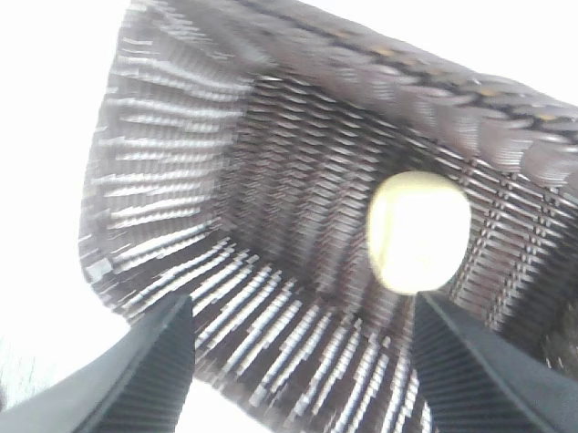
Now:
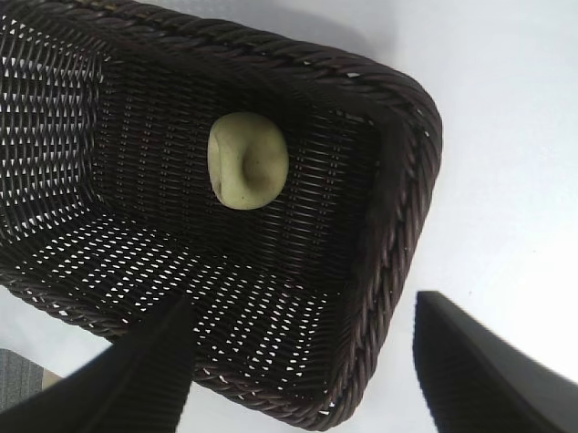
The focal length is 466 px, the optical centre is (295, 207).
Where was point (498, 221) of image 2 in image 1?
out of view
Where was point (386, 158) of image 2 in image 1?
out of view
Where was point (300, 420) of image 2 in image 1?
out of view
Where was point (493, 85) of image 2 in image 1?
out of view
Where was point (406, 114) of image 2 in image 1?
out of view
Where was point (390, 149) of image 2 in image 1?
out of view
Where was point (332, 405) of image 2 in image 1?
out of view
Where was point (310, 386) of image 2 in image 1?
out of view
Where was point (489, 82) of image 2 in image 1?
out of view
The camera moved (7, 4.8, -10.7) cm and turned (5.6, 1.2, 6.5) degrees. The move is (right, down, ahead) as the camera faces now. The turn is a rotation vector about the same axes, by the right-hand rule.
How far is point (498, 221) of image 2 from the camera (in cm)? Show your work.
Match in image 1: out of view, so can't triangulate
Depth ≈ 28.9 cm
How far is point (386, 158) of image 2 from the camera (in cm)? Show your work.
Match in image 1: out of view, so can't triangulate
Depth ≈ 28.1 cm
